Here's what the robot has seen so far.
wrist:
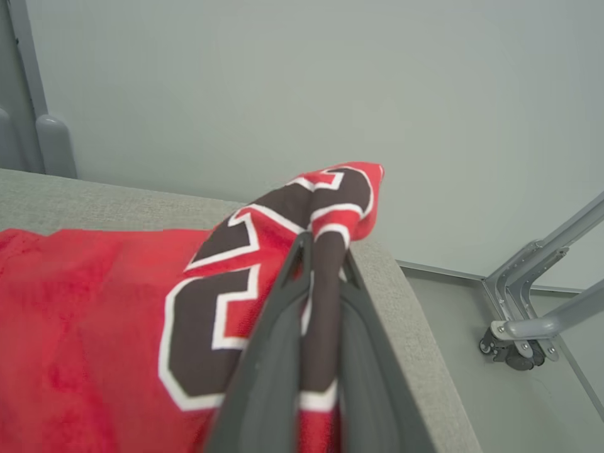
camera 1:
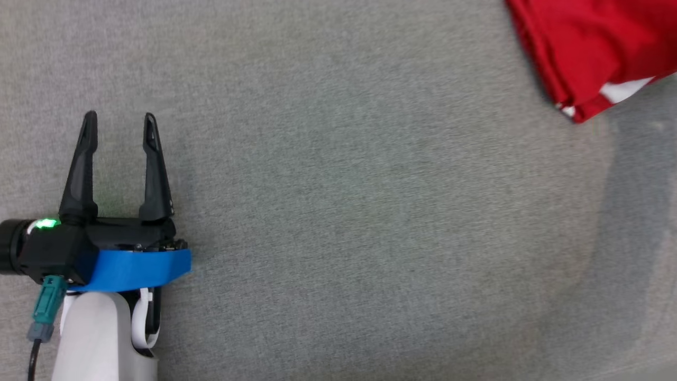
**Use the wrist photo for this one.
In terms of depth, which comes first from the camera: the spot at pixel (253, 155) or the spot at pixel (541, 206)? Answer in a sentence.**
Of the spot at pixel (253, 155) and the spot at pixel (541, 206), nearest the camera position is the spot at pixel (253, 155).

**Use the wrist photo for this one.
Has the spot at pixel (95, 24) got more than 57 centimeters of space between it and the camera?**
no

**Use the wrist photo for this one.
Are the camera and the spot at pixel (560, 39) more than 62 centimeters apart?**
no

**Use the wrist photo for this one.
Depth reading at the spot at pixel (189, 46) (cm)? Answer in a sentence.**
From the lens, the spot at pixel (189, 46) is about 38.5 centimeters away.

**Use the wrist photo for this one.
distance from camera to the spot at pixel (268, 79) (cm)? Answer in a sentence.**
The estimated depth of the spot at pixel (268, 79) from the camera is 42.2 centimeters.

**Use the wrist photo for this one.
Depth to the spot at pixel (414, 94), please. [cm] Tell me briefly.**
The depth of the spot at pixel (414, 94) is 44.9 centimeters.

